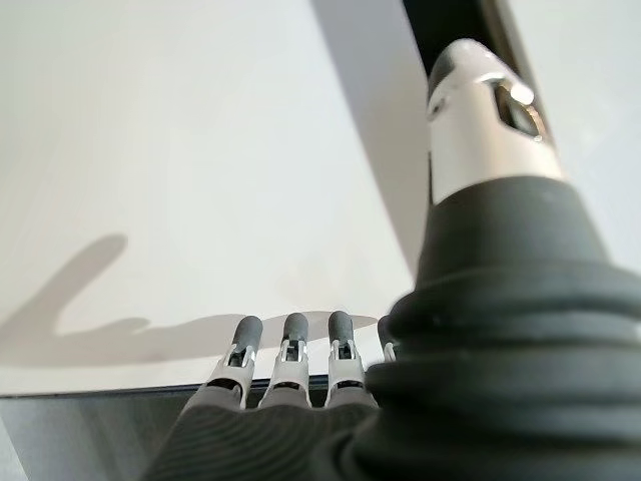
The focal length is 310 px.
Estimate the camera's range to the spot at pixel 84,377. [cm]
29.4

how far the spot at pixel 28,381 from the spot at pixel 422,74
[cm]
47.6

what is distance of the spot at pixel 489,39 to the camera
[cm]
12.2

